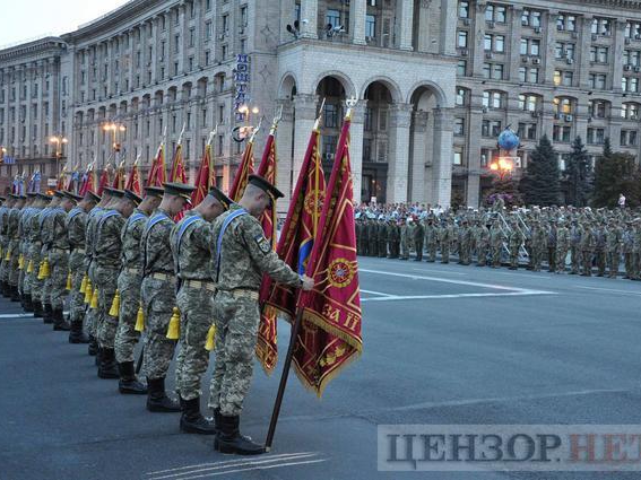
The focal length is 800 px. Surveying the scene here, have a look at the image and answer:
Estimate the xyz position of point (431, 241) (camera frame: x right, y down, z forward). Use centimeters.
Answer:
(434, 4, 3128)

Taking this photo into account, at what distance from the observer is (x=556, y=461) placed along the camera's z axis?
19.7 ft

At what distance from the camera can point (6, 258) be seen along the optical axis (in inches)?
584

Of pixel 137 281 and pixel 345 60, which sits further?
pixel 345 60

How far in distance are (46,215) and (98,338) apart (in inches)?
148

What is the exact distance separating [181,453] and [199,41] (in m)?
63.6

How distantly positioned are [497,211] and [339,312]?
27871 mm

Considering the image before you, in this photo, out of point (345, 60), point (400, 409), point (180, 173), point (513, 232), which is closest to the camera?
point (400, 409)

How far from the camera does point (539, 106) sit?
74036 mm

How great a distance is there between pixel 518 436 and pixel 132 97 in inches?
2995

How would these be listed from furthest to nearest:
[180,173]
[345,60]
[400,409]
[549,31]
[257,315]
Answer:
[549,31]
[345,60]
[180,173]
[400,409]
[257,315]

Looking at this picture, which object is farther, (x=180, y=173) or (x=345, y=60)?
(x=345, y=60)

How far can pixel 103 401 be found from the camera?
7.56 m

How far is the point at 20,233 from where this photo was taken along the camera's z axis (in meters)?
13.4

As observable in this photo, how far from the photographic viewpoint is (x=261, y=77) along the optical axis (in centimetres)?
5794

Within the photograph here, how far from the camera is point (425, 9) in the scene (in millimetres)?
62785

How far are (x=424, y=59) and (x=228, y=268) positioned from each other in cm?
5628

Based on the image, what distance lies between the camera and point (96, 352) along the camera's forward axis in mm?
9425

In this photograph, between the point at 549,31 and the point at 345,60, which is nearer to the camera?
the point at 345,60

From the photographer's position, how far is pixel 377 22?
6222cm

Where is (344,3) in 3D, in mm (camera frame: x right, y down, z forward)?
(1804, -17961, 60610)

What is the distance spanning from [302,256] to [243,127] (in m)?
48.9

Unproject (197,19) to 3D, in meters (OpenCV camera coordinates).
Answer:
(-10.33, -18.48, 66.73)
